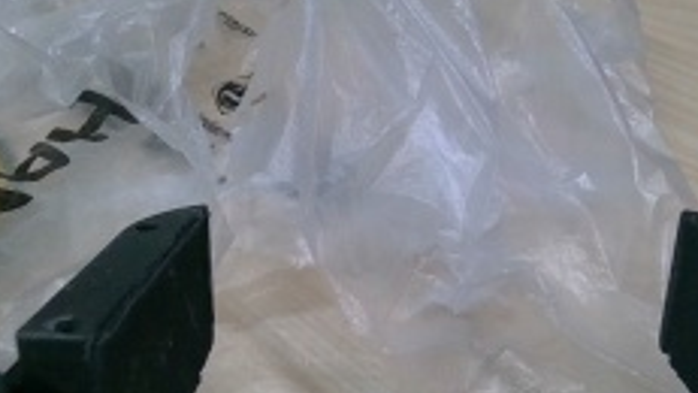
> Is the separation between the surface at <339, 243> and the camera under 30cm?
Yes.
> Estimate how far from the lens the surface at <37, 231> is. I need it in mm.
188mm.
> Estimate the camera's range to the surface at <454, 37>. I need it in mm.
180mm.
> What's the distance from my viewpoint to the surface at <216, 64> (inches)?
10.1in.
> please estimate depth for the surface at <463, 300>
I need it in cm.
17.1cm.
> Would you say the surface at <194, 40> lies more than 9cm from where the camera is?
Yes.
